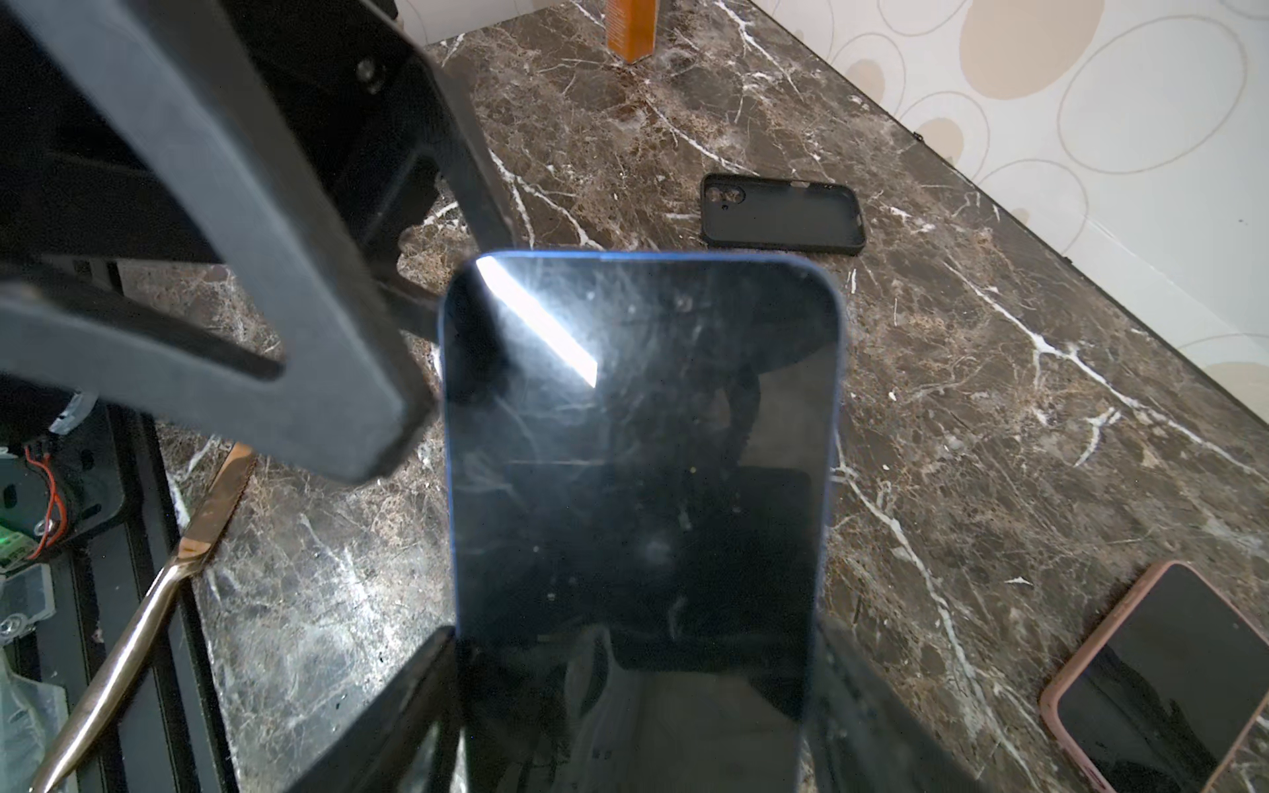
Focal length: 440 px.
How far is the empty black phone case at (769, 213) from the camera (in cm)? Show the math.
Real span ≈ 15.1 cm
Opposite edges: (700, 209), (862, 219)
Apparent span = √((862 − 700)² + (219 − 209)²) = 162 px
Distance from the camera = focal length × real span / apparent span = 440 × 15.1 / 162 = 41.0 cm
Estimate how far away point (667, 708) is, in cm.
8.6
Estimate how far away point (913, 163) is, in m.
0.452
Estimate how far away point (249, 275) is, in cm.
5.1
